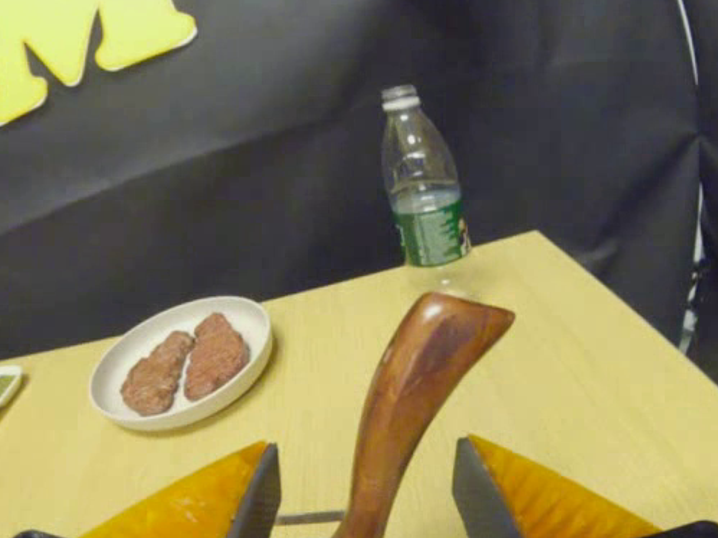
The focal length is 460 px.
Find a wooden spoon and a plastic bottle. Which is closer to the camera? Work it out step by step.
Wooden spoon: at (452, 327), depth: about 11.3 cm
Plastic bottle: at (415, 154), depth: about 36.8 cm
Comparison: 11.3 < 36.8
Closer: wooden spoon
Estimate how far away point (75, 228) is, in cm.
59.2
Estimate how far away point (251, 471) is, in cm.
12.6
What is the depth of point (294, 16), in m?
0.514
